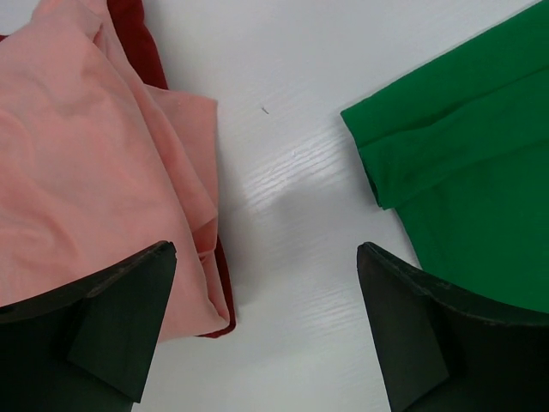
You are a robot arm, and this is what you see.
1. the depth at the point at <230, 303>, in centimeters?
Roughly 25.5 cm.
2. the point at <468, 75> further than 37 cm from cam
No.
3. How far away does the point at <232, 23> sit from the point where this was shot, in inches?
9.1 in.
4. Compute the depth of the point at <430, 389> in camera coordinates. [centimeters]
Looks like 7.8 cm.
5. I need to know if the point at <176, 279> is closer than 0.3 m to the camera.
Yes.
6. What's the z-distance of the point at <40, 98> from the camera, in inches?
7.7 in, roughly.
